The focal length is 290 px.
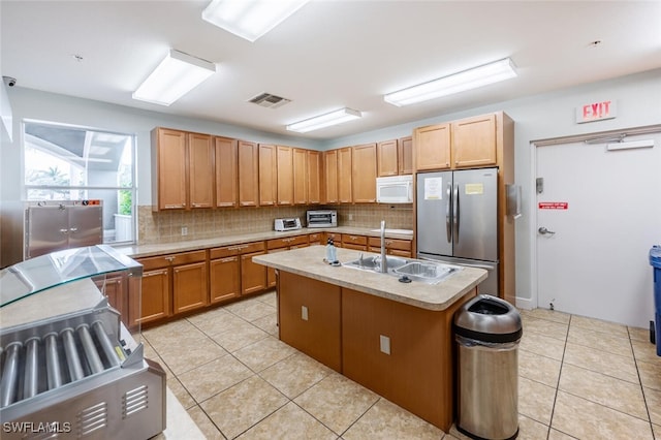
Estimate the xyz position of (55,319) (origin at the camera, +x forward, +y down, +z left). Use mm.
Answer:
(1062, 360, 995)

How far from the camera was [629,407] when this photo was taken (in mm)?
2070

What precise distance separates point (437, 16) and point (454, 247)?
2623 mm

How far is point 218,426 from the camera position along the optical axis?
199 centimetres

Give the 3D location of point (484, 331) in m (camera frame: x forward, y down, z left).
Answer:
(1.80, 0.68, -0.95)

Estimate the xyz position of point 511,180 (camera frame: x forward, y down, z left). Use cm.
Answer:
(379, -51, -234)

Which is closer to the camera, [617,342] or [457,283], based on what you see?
[457,283]

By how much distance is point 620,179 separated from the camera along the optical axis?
333 centimetres

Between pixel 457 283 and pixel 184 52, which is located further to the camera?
pixel 184 52

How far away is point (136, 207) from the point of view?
3988 millimetres

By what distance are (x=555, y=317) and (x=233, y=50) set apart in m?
4.58

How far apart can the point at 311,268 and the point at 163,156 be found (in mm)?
2715

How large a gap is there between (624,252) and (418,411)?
316 centimetres

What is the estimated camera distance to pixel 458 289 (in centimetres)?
193

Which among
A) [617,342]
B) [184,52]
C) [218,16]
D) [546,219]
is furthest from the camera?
[546,219]

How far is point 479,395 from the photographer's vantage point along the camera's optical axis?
1839 mm

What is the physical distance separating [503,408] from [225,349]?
2448mm

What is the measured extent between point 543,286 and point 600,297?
21.8 inches

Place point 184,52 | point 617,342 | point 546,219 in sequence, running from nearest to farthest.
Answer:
point 184,52, point 617,342, point 546,219

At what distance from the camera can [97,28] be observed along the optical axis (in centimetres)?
215

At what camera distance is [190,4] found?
1.92m

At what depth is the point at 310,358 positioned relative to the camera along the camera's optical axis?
9.17 ft
